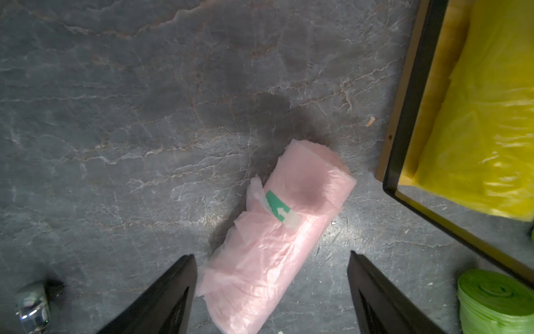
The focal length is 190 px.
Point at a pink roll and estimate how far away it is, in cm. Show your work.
Position in the image: (247, 275)
Endpoints: (212, 319), (327, 148)
Apparent size = sqrt((327 - 212)^2 + (319 - 148)^2) = 206 px
Actual size: about 13.8 cm
Distance from the camera = focal length * actual size / apparent size = 190 * 13.8 / 206 = 12.7 cm
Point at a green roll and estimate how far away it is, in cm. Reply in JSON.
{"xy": [484, 316], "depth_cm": 17.9}
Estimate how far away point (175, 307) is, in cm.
8.4
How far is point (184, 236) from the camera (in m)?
0.164
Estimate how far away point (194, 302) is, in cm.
18.1
